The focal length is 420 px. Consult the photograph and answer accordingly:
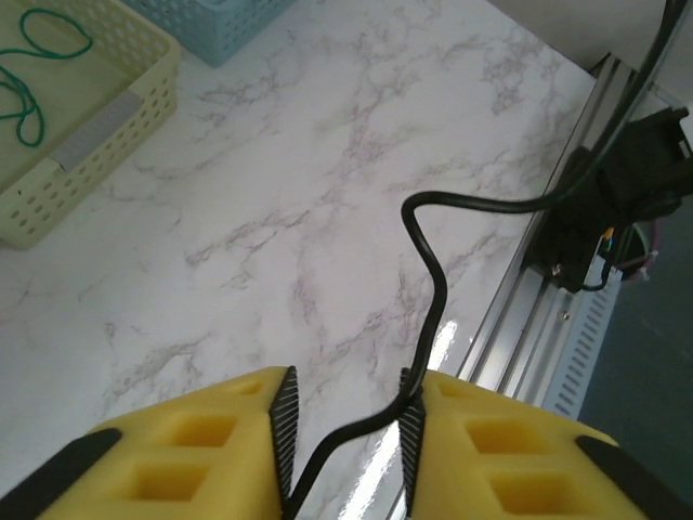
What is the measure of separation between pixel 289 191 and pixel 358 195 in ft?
0.24

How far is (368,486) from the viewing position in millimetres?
349

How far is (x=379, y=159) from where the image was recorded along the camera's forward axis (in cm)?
46.3

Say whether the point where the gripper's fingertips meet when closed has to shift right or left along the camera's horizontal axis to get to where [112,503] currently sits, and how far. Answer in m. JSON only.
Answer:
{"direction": "left", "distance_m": 0.029}

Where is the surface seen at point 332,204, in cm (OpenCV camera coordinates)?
(-1.2, -5.6, 43.0)

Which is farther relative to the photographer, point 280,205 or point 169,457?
point 280,205

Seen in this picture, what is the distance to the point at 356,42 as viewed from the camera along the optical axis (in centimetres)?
51.4

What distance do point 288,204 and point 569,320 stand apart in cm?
32.4

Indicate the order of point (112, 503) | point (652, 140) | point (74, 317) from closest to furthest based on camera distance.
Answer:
point (112, 503)
point (74, 317)
point (652, 140)

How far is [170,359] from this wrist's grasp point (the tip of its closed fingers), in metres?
0.29

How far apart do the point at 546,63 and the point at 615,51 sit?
0.14 metres

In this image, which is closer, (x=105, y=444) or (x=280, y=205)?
(x=105, y=444)

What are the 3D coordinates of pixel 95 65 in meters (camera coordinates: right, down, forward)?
(-0.245, -0.191, 0.412)

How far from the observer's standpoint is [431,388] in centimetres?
8.1

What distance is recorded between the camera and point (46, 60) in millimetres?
401

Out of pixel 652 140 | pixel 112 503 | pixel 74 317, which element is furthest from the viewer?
pixel 652 140

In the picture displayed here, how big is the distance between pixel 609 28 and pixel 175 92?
0.62 m

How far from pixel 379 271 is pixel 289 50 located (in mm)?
279

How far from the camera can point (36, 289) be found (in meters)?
0.34

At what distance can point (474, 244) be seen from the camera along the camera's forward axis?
457mm

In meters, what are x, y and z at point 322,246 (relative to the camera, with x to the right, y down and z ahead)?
(-0.022, -0.012, 0.412)

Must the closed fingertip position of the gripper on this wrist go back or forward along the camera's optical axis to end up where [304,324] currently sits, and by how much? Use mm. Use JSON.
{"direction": "forward", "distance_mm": 287}

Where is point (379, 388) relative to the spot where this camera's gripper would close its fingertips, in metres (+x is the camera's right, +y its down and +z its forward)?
(0.030, 0.086, 0.284)

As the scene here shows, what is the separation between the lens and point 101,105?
39.9 cm

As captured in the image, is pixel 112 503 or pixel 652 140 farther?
pixel 652 140

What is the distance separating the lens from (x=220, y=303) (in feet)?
1.21

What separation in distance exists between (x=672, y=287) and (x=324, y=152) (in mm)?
457
